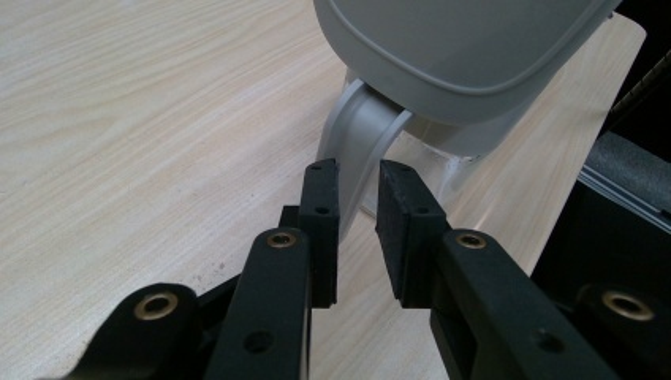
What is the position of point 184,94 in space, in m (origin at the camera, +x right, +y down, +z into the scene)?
(-0.098, -0.062, 0.223)

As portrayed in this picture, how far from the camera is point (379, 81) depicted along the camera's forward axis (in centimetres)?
10.7

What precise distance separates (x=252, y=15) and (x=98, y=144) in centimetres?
16.8

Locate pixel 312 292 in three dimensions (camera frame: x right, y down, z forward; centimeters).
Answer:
(-0.5, 2.5, 8.3)

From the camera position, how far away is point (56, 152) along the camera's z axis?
0.601 feet

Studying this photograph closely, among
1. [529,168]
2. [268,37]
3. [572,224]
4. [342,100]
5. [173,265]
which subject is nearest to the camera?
[342,100]

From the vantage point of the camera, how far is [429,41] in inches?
3.65

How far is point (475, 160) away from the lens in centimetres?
14.4

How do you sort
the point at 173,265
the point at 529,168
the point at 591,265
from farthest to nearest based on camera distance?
the point at 591,265, the point at 529,168, the point at 173,265

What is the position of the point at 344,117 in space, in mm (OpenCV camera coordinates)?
(4, -24, 116)

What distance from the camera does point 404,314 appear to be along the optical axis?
0.164 meters

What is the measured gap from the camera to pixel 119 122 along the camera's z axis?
0.660 feet

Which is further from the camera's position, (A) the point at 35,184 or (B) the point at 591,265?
(B) the point at 591,265

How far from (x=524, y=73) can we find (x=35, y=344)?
0.639 feet

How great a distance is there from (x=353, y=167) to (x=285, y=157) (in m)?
0.105

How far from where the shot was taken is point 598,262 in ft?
1.025

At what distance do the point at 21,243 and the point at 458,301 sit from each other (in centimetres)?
18.8

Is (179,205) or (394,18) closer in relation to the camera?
(394,18)

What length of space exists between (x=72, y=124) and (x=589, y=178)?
1.388 meters

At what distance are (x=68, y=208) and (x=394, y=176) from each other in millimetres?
163

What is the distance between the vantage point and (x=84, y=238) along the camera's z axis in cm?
16.0

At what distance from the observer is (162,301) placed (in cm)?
6.1

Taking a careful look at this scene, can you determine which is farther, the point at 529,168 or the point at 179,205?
the point at 529,168
